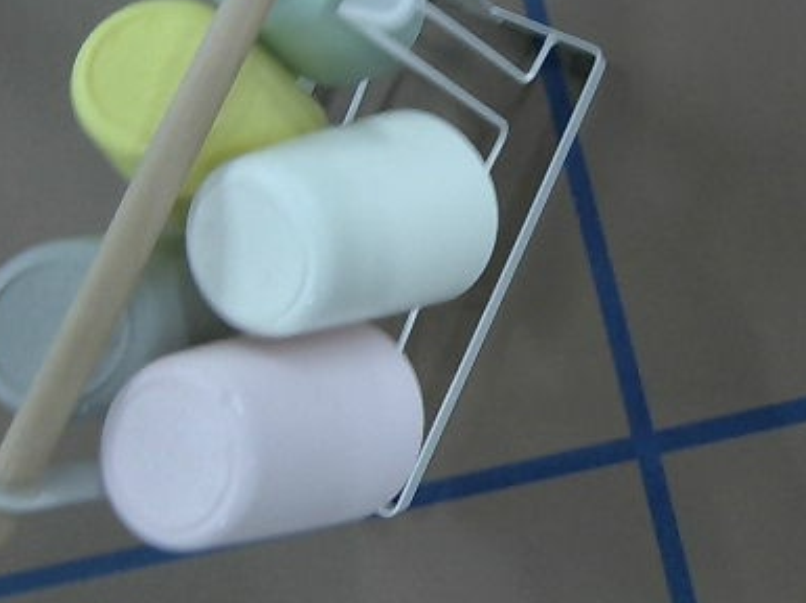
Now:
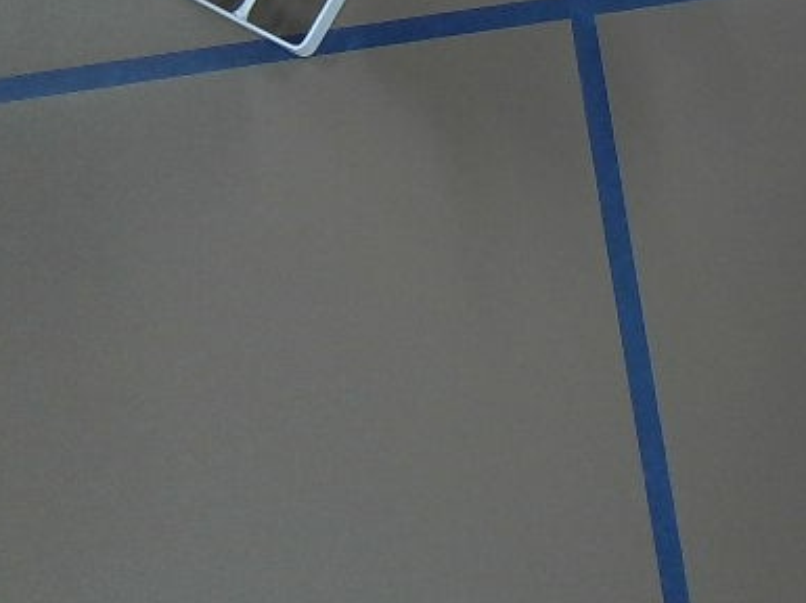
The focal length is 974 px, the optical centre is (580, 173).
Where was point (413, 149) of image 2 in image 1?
[502, 599]
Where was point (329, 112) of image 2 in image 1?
[425, 565]
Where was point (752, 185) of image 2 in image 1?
out of view
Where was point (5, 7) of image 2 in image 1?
hidden
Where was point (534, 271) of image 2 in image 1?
out of view
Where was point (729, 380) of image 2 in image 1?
out of view
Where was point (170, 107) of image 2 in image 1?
[291, 567]
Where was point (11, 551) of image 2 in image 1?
out of view
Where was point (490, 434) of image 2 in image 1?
out of view
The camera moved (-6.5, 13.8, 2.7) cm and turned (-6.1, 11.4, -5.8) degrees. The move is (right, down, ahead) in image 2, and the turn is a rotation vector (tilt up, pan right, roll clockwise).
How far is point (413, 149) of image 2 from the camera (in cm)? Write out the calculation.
Same point in image 1: (502, 599)
Lens distortion: small
Without the rotation = (502, 599) rotated by (6.1, -11.4, 5.8) degrees = (270, 475)
Shift in y = 475 - 149 = 326 px
Pixels from centre = 475 - 173 = 302 px
Depth = (focal length * move down - pixels from centre * move ahead) / shift = (974 * 13.8 - 302 * 2.7) / 326 = (13441.2 - 815.4) / 326 = 12625.8 / 326 = 38.7 cm
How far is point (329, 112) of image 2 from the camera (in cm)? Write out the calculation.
Same point in image 1: (425, 565)
Lens distortion: small
Without the rotation = (425, 565) rotated by (6.1, -11.4, 5.8) degrees = (191, 440)
Shift in y = 440 - 112 = 328 px
Pixels from centre = 440 - 173 = 267 px
Depth = (focal length * move down - pixels from centre * move ahead) / shift = (974 * 13.8 - 267 * 2.7) / 328 = (13441.2 - 720.9) / 328 = 12720.3 / 328 = 38.8 cm
